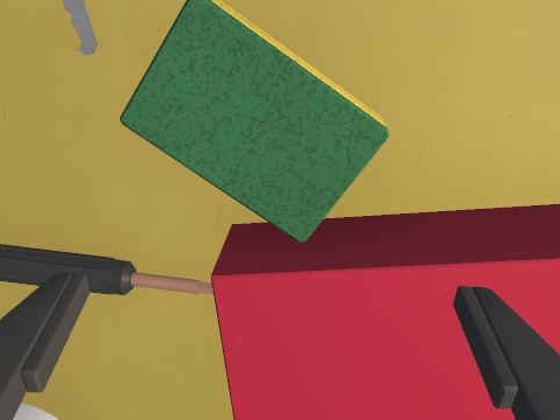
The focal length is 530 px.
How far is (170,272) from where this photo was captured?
262 millimetres

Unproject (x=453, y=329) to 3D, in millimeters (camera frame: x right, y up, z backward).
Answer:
(65, -45, -201)

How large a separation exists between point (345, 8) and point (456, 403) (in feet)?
0.537

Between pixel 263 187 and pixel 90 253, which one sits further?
pixel 90 253

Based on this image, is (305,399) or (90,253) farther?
(90,253)

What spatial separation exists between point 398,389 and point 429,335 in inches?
1.09

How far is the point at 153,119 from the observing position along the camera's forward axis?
20.5 centimetres

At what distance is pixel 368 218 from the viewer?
0.239m

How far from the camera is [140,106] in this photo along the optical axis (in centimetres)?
20.3

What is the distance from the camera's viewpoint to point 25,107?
237 millimetres

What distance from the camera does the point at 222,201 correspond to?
0.246 metres

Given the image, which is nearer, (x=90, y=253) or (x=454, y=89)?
(x=454, y=89)

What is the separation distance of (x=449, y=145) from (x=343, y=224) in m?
0.057

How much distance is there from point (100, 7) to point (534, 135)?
190 mm

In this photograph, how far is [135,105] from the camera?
0.203 m

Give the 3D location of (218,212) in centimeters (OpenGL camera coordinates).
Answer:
(-2.9, -0.1, -24.9)

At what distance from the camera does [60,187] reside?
0.819 ft
